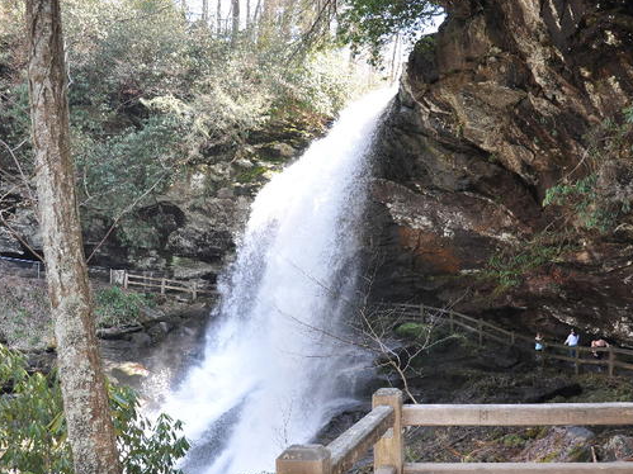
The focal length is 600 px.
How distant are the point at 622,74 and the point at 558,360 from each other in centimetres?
970

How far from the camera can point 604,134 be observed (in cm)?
943

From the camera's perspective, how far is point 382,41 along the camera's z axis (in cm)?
1189

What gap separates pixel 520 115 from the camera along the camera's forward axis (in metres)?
11.2

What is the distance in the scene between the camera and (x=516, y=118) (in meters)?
11.3

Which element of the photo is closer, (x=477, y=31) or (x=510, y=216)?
(x=477, y=31)

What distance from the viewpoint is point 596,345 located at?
15.5 m

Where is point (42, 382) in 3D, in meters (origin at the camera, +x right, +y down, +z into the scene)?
(-2.62, 1.40, 5.87)

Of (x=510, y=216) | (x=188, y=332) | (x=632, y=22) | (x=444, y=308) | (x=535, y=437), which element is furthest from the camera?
(x=188, y=332)

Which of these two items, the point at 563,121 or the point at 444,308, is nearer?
the point at 563,121

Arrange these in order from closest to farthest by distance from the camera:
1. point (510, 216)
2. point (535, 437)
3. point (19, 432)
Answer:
point (19, 432), point (535, 437), point (510, 216)

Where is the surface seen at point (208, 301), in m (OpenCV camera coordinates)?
(-3.85, 2.30, 21.69)

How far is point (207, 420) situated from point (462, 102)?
990 cm

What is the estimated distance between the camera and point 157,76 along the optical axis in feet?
74.3

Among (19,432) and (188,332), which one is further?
(188,332)

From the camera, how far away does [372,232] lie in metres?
17.5

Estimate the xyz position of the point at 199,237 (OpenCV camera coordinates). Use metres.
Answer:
(-4.14, 0.03, 21.65)

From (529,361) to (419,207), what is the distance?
527 centimetres

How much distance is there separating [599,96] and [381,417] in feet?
25.1

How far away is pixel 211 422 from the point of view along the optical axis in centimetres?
1505

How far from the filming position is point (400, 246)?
17569mm

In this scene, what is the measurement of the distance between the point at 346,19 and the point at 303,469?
11403 millimetres

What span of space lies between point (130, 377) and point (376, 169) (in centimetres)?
894
